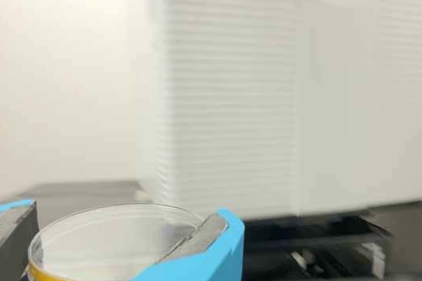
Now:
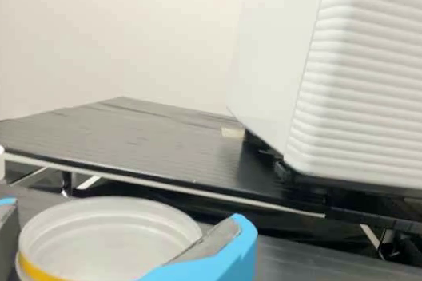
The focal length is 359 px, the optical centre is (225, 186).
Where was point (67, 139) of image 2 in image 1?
out of view
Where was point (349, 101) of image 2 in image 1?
[194, 144]
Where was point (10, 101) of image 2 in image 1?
out of view
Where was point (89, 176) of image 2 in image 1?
out of view
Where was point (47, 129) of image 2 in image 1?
out of view
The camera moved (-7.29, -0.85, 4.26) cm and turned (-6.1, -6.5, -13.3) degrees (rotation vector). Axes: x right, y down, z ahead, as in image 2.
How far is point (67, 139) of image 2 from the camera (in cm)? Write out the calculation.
Same point in image 1: out of view, so can't triangulate
Depth ~ 45.0 cm
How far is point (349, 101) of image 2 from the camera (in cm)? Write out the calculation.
Same point in image 1: (194, 144)
Lens distortion: small
Without the rotation = (194, 144) rotated by (6.1, 6.5, 13.3) degrees = (249, 104)
Disparity in x = 249 - 349 = -100 px
Pixels from centre = 249 - 225 = 24 px
Depth = (focal length * move right - pixels from centre * move ahead) / disparity = (359 * (-7.29) - 24 * 4.26) / (-100) = (-2617.11 - 102.24) / (-100) = -2719.35 / (-100) = 27.2 cm
